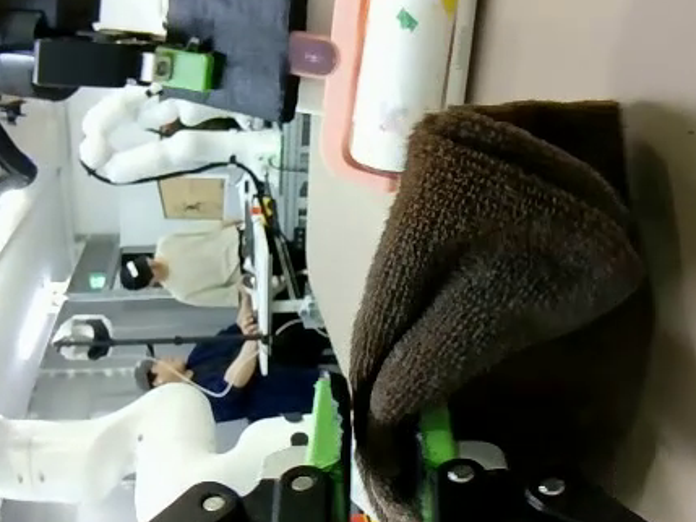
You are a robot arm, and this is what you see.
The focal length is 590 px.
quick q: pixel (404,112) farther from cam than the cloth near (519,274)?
Yes.
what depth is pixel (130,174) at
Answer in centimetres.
190.9 centimetres.
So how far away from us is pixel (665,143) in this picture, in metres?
0.168 metres.
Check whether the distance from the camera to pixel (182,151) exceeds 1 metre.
Yes.
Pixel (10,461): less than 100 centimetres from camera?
Yes.
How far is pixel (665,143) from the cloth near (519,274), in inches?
3.5 inches.
